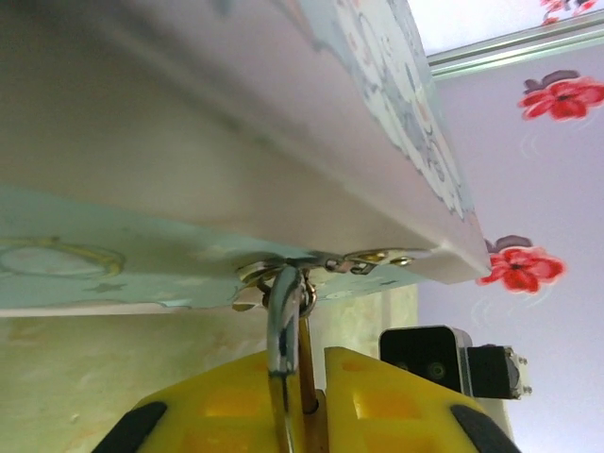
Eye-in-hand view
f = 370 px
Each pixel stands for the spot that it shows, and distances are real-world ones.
point-to-point distance point (545,386)–point (78,360): 59 cm
spatial distance point (220,350) to point (580,415): 54 cm
point (580,415) distance from lens: 48 cm
point (78,360) camera distance: 11 cm
point (548,436) distance from viewpoint: 49 cm
estimated depth of point (220,350): 16 cm
lens-to-point (512,413) distance: 51 cm
